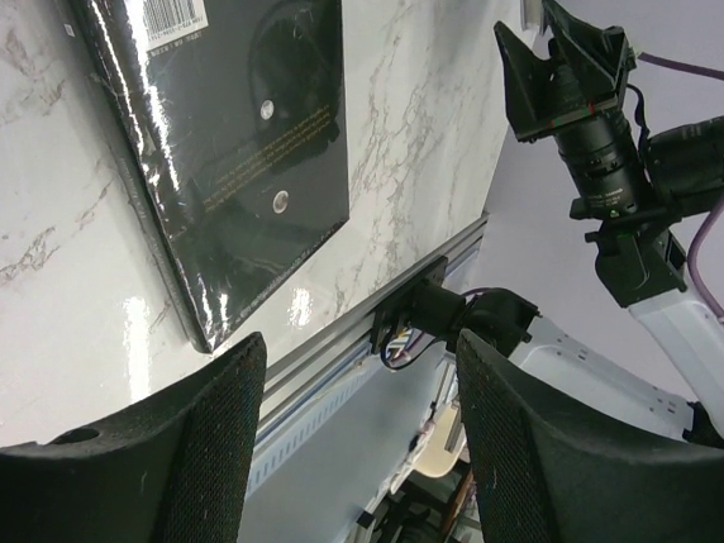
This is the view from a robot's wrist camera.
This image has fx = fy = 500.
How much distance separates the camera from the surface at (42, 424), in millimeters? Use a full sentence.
By my estimate, the surface at (42, 424) is 231 mm from the camera.
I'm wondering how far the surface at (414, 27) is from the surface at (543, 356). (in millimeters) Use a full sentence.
The actual distance between the surface at (543, 356) and the surface at (414, 27) is close to 362 mm.
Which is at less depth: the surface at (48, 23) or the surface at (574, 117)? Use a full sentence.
Comparing the surface at (48, 23) and the surface at (574, 117), the smaller distance from the camera belongs to the surface at (48, 23).
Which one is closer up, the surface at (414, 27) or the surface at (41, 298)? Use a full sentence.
From the camera's viewpoint, the closer of the surface at (414, 27) and the surface at (41, 298) is the surface at (41, 298).
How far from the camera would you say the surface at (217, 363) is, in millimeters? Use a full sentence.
The depth of the surface at (217, 363) is 113 mm.
